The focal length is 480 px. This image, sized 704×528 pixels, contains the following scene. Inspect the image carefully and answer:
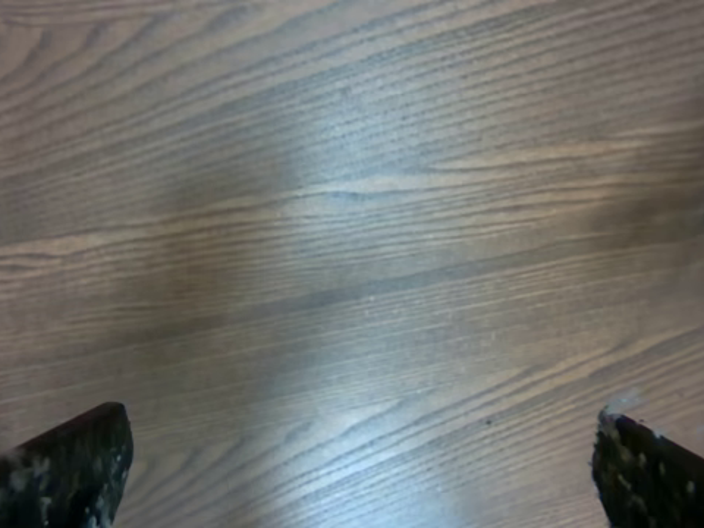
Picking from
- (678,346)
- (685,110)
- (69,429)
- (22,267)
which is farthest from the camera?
(678,346)

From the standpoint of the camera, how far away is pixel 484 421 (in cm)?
36.5

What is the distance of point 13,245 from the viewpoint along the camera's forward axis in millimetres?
304

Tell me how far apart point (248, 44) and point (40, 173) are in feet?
0.501

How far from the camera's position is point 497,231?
13.59 inches

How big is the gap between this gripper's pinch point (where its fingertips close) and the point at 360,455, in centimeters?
28.2

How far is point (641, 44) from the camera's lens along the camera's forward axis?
340mm

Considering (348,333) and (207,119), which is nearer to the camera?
(207,119)

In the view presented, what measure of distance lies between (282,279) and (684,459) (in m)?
0.278

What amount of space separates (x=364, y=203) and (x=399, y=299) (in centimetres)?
7.4

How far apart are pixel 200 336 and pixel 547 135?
0.931 feet

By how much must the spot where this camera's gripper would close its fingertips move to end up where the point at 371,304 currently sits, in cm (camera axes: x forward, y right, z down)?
(24.5, 1.2, -0.5)

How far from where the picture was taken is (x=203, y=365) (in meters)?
0.330

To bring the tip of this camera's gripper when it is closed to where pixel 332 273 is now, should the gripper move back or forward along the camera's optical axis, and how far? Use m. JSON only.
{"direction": "forward", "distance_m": 0.238}

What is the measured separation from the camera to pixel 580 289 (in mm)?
361

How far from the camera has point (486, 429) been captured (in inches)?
14.42

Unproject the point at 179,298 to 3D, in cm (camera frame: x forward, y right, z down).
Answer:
(32.2, -11.5, 2.3)

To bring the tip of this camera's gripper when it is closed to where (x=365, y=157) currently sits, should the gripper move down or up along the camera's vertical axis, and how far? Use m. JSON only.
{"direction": "up", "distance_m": 0.106}

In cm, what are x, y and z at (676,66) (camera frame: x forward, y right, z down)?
(34.6, 24.4, -14.8)

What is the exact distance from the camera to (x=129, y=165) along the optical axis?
0.307 meters

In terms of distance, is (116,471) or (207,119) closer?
(116,471)

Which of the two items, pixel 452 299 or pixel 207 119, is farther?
pixel 452 299

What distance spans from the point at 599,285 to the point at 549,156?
0.109m

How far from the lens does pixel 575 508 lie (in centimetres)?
38.8

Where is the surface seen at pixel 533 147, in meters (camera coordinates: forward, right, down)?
(0.340, 0.131, -0.084)

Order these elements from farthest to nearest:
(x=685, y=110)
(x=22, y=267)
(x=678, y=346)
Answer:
(x=678, y=346)
(x=685, y=110)
(x=22, y=267)

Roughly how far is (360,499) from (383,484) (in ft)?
0.068
